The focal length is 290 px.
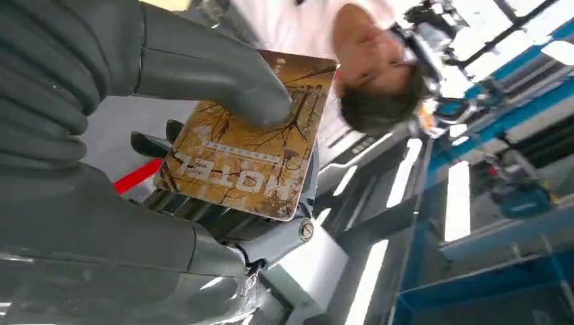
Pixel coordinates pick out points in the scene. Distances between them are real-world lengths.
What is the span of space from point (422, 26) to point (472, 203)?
8.376ft

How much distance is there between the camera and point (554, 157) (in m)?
2.842

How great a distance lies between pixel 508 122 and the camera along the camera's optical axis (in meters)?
3.718

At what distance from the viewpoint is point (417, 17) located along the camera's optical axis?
3899 millimetres

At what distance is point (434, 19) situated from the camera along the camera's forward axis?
12.481 ft

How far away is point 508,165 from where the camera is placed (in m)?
1.870

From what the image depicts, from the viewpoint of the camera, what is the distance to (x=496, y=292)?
6.461 ft

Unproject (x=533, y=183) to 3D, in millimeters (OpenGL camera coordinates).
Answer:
(1532, -120, -1802)

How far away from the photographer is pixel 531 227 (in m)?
1.930

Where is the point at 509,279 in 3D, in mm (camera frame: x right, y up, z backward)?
(1448, -748, -1891)

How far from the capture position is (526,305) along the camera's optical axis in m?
1.744

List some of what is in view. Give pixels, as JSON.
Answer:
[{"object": "brown hotel card", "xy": [244, 149]}]
